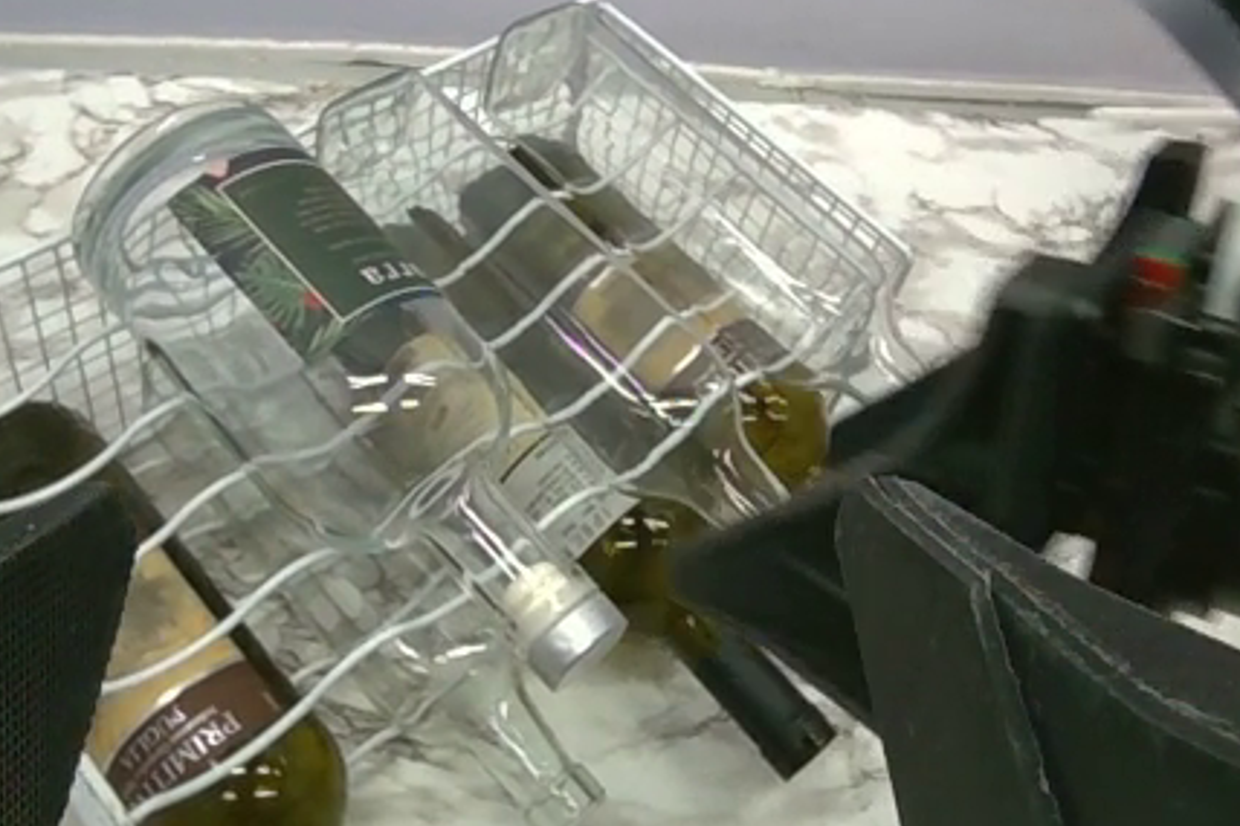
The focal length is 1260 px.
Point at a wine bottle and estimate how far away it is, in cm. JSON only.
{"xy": [285, 326], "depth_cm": 40.0}
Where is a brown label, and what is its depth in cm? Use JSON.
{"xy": [224, 708], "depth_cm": 42.8}
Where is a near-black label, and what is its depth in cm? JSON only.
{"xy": [267, 210], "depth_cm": 41.7}
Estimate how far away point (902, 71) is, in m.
0.842
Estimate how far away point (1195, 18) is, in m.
0.203
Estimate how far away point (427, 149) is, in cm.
55.1
